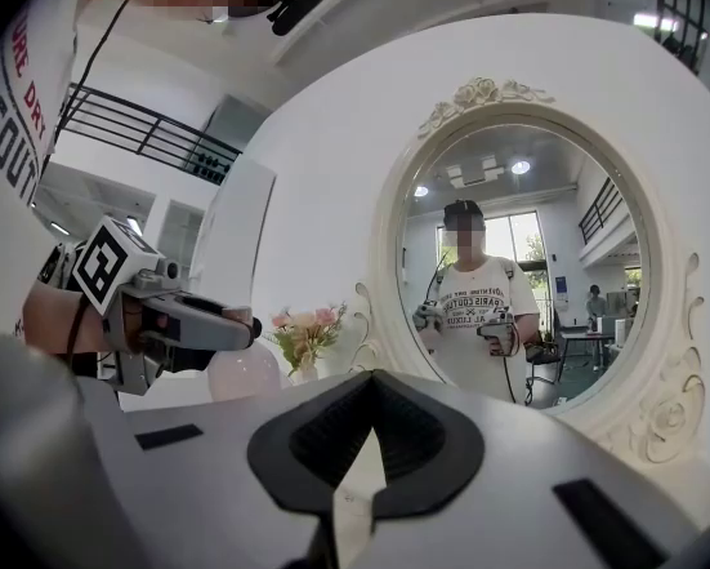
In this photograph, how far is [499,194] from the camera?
28.9 centimetres

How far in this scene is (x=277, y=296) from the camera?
74.3 centimetres

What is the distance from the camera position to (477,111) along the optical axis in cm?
28.1

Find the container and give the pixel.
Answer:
[240,369]

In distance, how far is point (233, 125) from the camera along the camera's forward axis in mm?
3094

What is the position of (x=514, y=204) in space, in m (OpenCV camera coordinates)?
(0.289, -0.145, 0.270)

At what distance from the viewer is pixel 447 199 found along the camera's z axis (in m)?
0.353

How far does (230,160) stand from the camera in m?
2.994

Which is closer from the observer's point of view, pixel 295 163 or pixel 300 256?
pixel 300 256

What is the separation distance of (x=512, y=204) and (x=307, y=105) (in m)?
1.636

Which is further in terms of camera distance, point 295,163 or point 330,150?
point 295,163

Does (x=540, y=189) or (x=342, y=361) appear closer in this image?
(x=540, y=189)

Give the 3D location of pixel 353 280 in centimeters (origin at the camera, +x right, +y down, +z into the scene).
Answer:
(-0.3, -0.9, 45.1)

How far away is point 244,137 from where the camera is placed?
10.723ft

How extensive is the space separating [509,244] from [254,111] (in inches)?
223.63

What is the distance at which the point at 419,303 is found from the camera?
35.6 centimetres

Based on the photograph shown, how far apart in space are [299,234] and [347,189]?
10.23 inches

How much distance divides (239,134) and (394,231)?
4867mm
